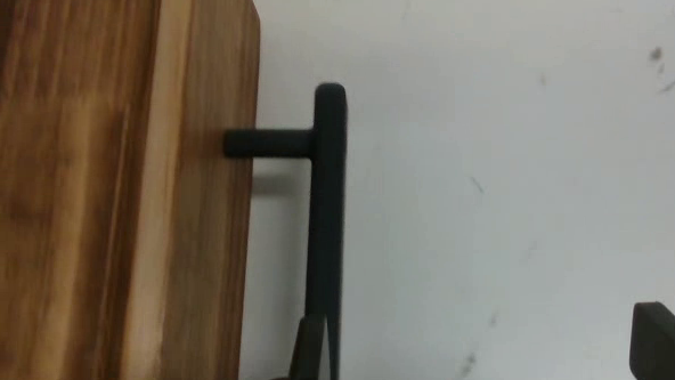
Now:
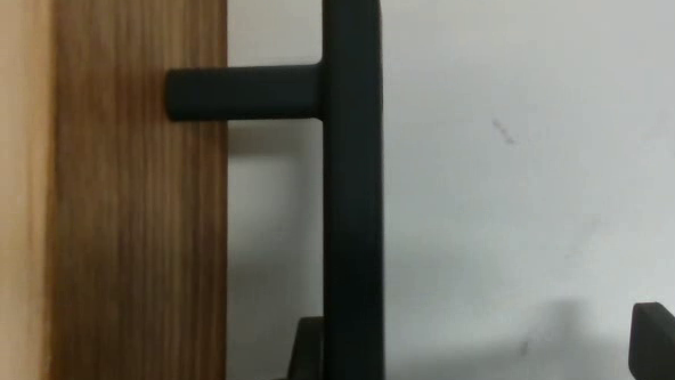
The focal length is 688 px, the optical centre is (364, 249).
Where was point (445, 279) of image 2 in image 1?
[439, 278]
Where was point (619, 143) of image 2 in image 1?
[549, 198]
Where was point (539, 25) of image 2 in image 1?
[501, 127]
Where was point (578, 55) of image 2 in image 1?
[524, 145]
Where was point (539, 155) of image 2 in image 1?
[500, 204]
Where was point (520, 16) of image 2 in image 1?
[489, 121]
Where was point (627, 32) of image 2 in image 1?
[554, 133]
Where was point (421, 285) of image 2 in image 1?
[423, 282]
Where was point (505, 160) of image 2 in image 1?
[478, 206]
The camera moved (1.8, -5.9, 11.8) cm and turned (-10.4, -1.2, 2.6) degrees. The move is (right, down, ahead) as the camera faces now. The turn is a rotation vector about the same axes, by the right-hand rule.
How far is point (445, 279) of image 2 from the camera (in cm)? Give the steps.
Match in image 1: (439, 278)
Lens distortion: small
With the camera's turn undone = (439, 278) rotated by (10.4, 1.2, -2.6) degrees = (453, 149)
Parallax in y = 149 − 279 = -130 px
Pixels from centre = 149 − 249 = -100 px
Depth = (focal length × move down − pixels from centre × move ahead) ÷ parallax = (688 × (-5.9) − (-100) × 11.8) ÷ (-130) = (-4059.2 − (-1180)) ÷ (-130) = -2879.2 ÷ (-130) = 22.1 cm
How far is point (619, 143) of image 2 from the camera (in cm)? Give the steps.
Match in image 1: (549, 198)
Lens distortion: small
With the camera's turn undone = (549, 198) rotated by (10.4, 1.2, -2.6) degrees = (565, 59)
Parallax in y = 59 − 143 = -84 px
Pixels from centre = 59 − 249 = -190 px
Depth = (focal length × move down − pixels from centre × move ahead) ÷ parallax = (688 × (-5.9) − (-190) × 11.8) ÷ (-84) = (-4059.2 − (-2242)) ÷ (-84) = -1817.2 ÷ (-84) = 21.6 cm
